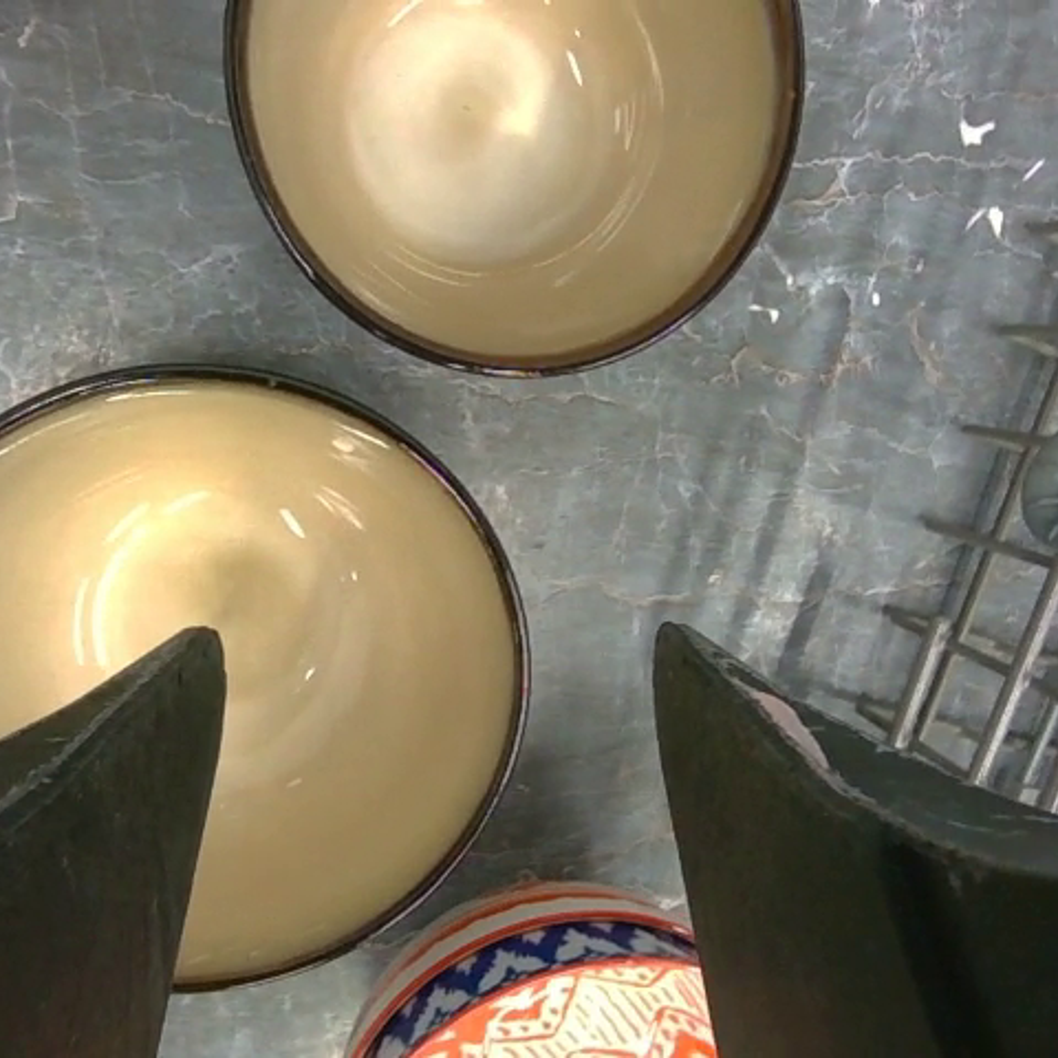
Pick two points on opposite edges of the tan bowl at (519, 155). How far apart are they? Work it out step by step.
Real size ≈ 10.5 cm
Edges: (252, 187), (779, 187)
Size in the image = 779 − 252 = 527 px
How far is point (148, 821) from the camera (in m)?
0.110
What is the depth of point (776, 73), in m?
0.189
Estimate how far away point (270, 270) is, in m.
0.233
